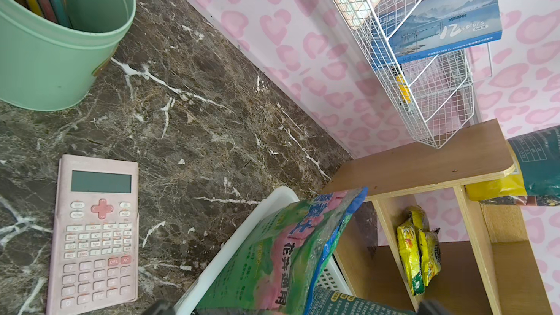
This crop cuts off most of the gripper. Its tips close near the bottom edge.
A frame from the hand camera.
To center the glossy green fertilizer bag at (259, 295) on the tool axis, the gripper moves 3.4 cm left and 12.4 cm down.
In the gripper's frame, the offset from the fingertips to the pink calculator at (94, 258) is 22.4 cm left, 12.5 cm down and 15.0 cm forward.
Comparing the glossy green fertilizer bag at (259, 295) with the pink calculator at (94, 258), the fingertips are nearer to the glossy green fertilizer bag.
